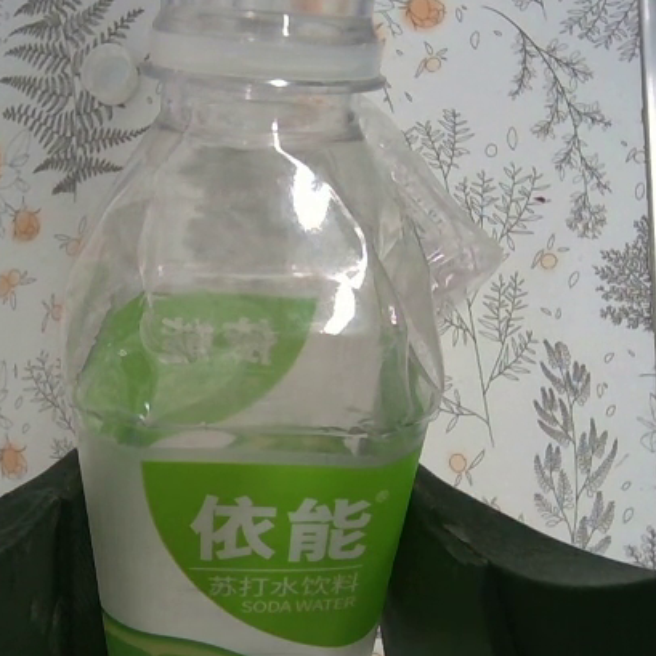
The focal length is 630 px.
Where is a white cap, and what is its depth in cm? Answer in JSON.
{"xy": [108, 66], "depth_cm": 36.8}
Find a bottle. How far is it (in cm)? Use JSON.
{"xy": [254, 355], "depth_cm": 8.4}
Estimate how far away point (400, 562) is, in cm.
10.3
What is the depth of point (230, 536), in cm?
9.2
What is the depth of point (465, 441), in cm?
30.5
